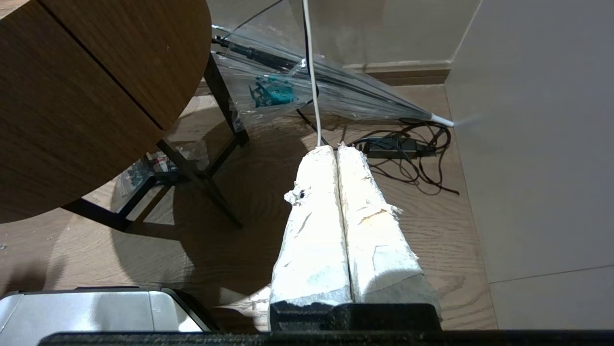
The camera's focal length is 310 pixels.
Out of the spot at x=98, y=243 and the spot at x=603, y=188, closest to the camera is the spot at x=603, y=188.
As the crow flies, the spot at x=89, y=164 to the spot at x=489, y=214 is 0.67 m.
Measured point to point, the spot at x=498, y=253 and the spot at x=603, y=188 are 0.28 m apart.
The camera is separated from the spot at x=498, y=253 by 0.60 m.
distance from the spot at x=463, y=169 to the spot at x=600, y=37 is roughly 0.41 m
